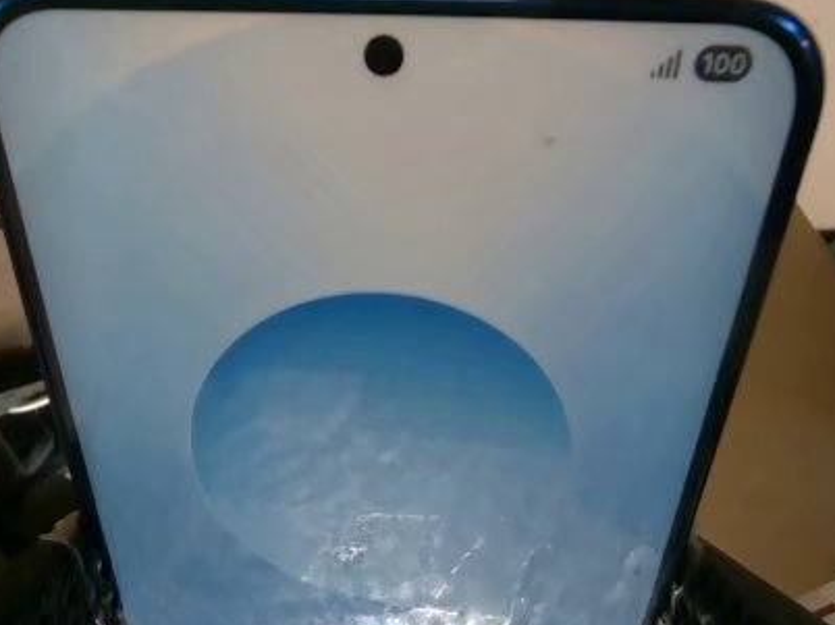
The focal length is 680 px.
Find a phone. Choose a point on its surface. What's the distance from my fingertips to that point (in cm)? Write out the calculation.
Where the fingertips would meet: at (383, 563), depth ~ 9.5 cm
Phone: at (395, 210), depth ~ 7.0 cm
Forward = object depth - fingertip depth = 7.0 - 9.5 = -2.5 cm
Right of the fingertips ~ 0.2 cm
Down from the fingertips ~ -4.6 cm
Distance = sqrt(forward**2 + right**2 + down**2) = sqrt((-2.5)**2 + 0.2**2 + (-4.6)**2) = 5.2 cm
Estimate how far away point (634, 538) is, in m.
0.087
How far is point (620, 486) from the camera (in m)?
0.083
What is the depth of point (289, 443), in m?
0.082
